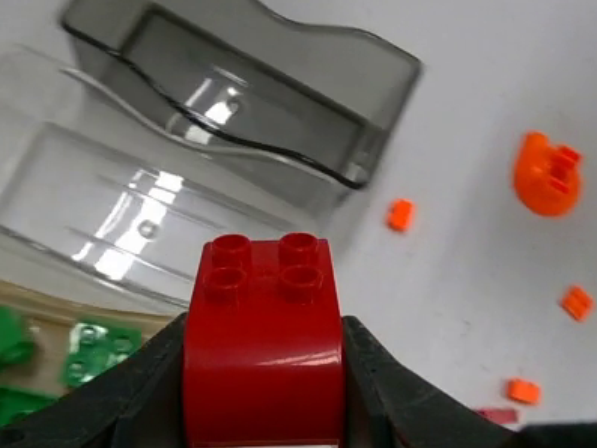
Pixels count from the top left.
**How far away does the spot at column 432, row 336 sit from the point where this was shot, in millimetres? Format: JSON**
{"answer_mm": 330}

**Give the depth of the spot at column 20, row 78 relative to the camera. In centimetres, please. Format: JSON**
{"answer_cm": 32.2}

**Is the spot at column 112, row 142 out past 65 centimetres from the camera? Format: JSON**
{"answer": false}

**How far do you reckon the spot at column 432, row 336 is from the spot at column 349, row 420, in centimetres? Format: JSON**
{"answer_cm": 23.6}

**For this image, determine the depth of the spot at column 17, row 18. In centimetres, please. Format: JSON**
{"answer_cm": 33.1}

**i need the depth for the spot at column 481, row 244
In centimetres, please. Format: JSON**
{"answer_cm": 35.4}

